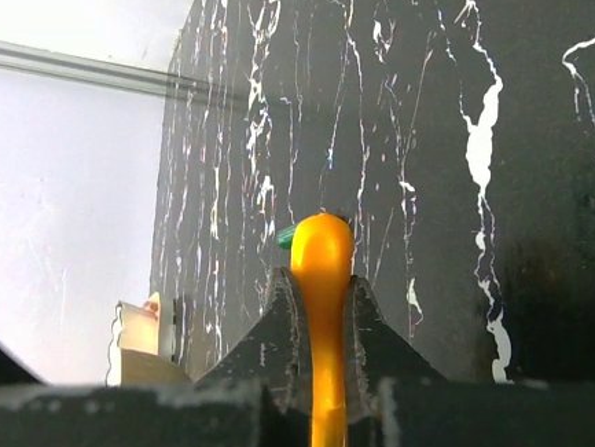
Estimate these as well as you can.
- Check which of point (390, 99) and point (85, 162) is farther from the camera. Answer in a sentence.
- That's point (85, 162).
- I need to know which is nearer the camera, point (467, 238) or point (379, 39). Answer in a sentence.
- The closer one is point (467, 238).
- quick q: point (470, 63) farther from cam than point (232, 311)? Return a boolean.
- False
